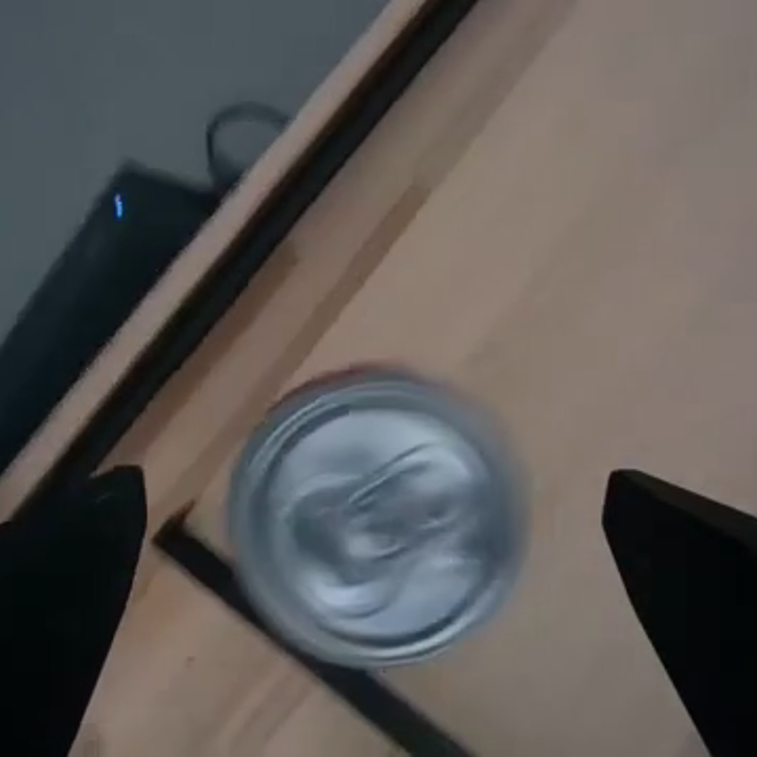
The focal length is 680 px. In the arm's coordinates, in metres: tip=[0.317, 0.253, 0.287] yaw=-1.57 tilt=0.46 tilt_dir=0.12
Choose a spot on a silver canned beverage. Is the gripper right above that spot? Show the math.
Silver canned beverage: pixel (379, 490)
Where the gripper would land: (380, 497)
Gap right in the image ≈ 0.000 m
Gap up in the image ≈ 0.002 m
Image right, in the arm's axes = (cos(yaw), sin(yaw)) = (cos(-1.57), sin(-1.57)) = (0.001, -1.000)
Image up, in the arm's axes = (-sin(yaw), cos(yaw)) = (1.000, 0.001)
Move = gap right × image right + gap up × image up = 0.000 × (0.001, -1.000) + 0.002 × (1.000, 0.001) = (0.002, 0.000) m
Target = tip + move = (0.317, 0.253) + (0.002, 0.000) = (0.319, 0.253) m
Distance to move = √(0.002² + 0.000²) = 0.002 m
Lined up (within 0.02 m)? 0.002 < 0.02, so yes
